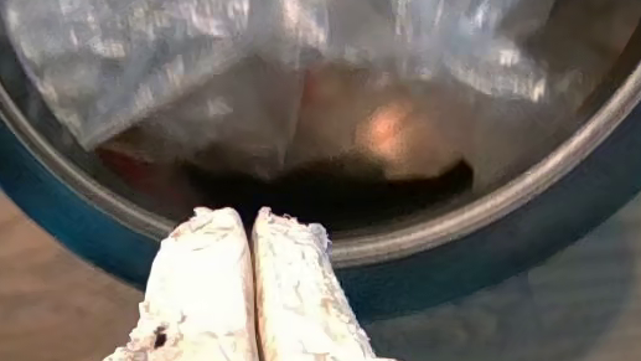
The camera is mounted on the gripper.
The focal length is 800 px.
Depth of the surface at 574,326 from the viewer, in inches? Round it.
Around 21 inches.
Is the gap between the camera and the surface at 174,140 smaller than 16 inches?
yep
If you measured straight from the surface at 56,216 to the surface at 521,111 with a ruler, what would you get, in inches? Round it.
Roughly 4 inches.
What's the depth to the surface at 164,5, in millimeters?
Looks like 188 millimeters.
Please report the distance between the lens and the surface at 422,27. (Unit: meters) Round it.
The depth is 0.19 meters.
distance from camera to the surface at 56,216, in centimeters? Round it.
The depth is 18 centimeters.
